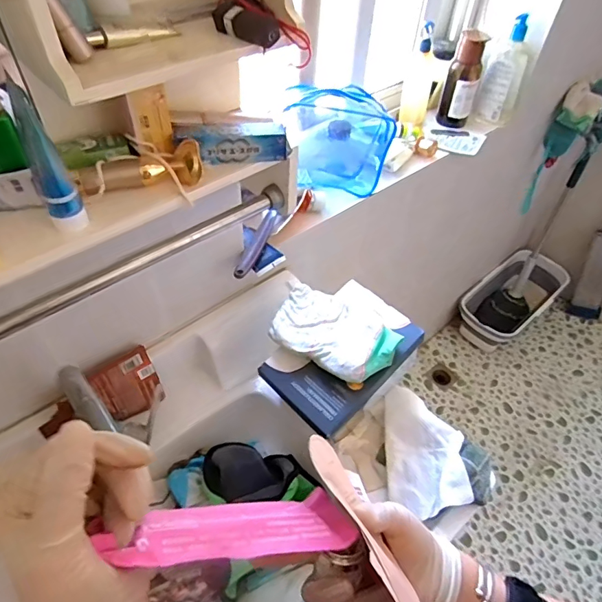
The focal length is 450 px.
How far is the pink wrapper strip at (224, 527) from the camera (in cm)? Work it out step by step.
Edge pixels: (92, 542), (348, 517)
Actual span ~ 15.3 cm
Apparent span = sqrt((348 - 92)**2 + (542 - 517)**2) = 257 px
Distance = focal length * actual span / apparent span = 450 * 15.3 / 257 = 26.8 cm
